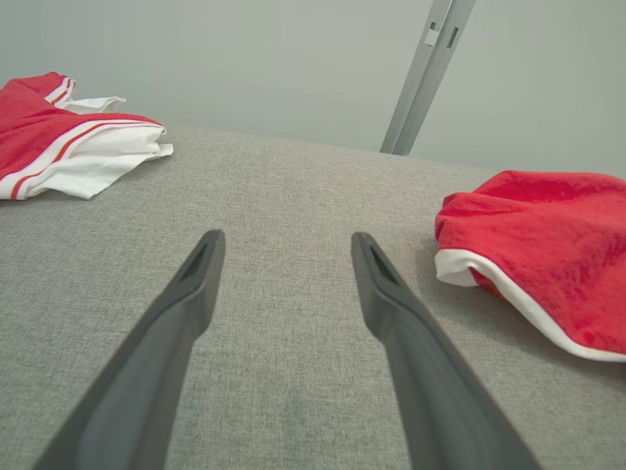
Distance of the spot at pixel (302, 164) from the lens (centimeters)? Around 33.4 centimeters.
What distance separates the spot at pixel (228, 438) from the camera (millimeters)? It's 136 millimeters away.
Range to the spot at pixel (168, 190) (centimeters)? About 24.8 centimeters.
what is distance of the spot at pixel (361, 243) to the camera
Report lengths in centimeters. I'd say 10.2 centimeters.
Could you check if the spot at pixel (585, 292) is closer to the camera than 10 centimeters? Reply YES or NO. NO.
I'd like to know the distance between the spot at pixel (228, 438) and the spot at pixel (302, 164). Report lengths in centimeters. approx 25.8 centimeters
